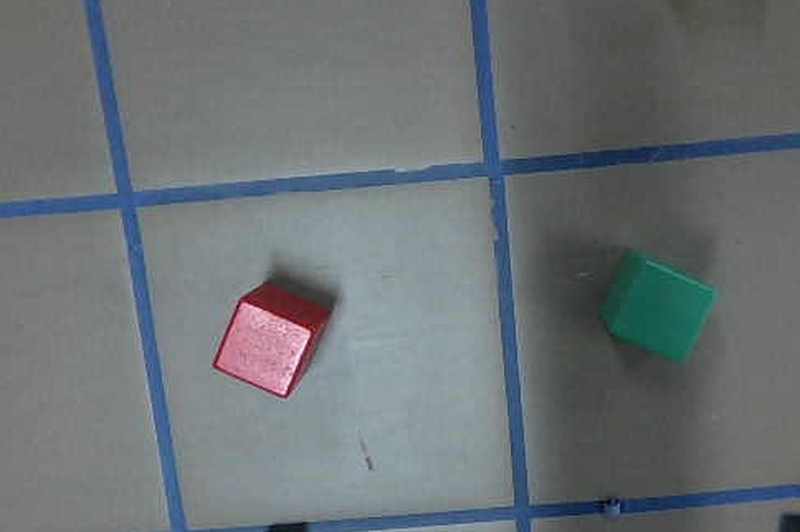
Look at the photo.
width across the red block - 53 mm
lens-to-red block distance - 458 mm
